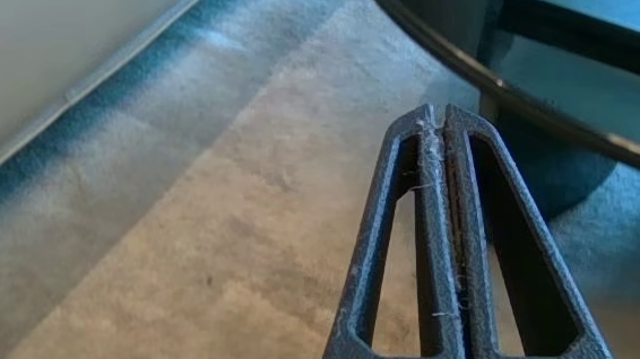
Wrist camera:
### Which has the larger distance to the camera, the surface at (309,187) or the surface at (193,55)? Tell me briefly.
The surface at (193,55) lies farther out.

### Which has the larger distance to the camera, the surface at (551,49) or the surface at (77,95)? Tell me briefly.
The surface at (77,95) lies farther out.

### i need the depth for the surface at (60,281)
Round it. Tell me briefly.
I'd say 0.97 m.

### Could you estimate how far the surface at (587,259) is from the camera? Round it. Tell me briefly.
It's about 0.98 m away.

